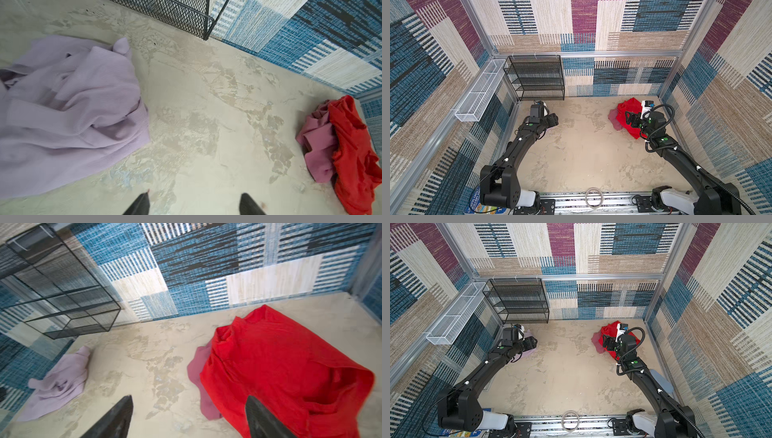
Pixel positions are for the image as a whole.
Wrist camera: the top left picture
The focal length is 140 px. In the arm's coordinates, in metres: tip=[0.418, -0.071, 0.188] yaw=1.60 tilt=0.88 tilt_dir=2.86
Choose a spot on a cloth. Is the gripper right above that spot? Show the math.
Cloth: at (69, 116)
Where the gripper would land: (159, 188)
Error right in the picture ≈ -0.130 m
Error up in the picture ≈ 0.089 m
Picture right, in the arm's axes = (cos(yaw), sin(yaw)) = (cos(1.60), sin(1.60)) = (-0.029, 1.000)
Picture up, in the arm's axes = (-sin(yaw), cos(yaw)) = (-1.000, -0.029)
Move = error right × picture right + error up × picture up = -0.130 × (-0.029, 1.000) + 0.089 × (-1.000, -0.029) = (-0.085, -0.133) m
Goal = tip + move = (0.418, -0.071) + (-0.085, -0.133) = (0.333, -0.204) m
Length of the move = √((-0.085)² + (-0.133)²) = 0.158 m
Lined up (within 0.02 m)? 0.158 ≥ 0.02, so no
